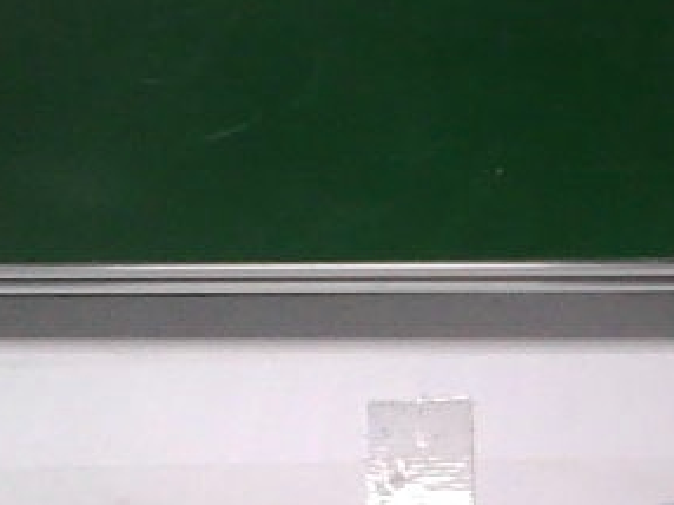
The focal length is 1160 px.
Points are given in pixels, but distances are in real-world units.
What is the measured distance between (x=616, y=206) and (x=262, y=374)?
127mm

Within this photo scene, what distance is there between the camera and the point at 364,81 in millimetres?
290

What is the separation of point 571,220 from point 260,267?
0.246ft

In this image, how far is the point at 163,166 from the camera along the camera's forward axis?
0.964 ft

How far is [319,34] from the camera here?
0.296m

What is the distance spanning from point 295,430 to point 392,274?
80 millimetres

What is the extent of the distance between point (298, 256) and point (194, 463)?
0.302 feet

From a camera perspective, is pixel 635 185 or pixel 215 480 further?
pixel 215 480

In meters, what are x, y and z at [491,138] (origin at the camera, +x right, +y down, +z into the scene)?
(0.037, -0.028, 0.278)

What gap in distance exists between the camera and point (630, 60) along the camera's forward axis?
27.7 cm

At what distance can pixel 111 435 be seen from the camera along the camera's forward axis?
0.349 metres

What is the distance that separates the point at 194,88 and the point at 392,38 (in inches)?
2.02

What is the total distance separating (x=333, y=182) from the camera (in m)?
0.283

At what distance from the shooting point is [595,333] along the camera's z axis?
0.327m

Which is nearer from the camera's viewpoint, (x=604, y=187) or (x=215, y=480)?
(x=604, y=187)

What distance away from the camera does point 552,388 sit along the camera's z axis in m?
0.326

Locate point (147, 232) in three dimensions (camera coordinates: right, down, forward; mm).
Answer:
(-46, -5, 289)

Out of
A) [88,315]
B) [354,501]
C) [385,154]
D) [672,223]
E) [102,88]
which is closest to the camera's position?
[672,223]

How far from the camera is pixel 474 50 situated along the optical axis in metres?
0.287

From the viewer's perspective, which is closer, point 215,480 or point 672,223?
point 672,223

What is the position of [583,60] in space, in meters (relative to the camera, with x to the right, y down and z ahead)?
(0.060, -0.047, 0.280)

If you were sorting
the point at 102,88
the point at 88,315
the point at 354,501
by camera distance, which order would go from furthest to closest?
1. the point at 88,315
2. the point at 354,501
3. the point at 102,88

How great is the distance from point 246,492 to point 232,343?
4.5 cm
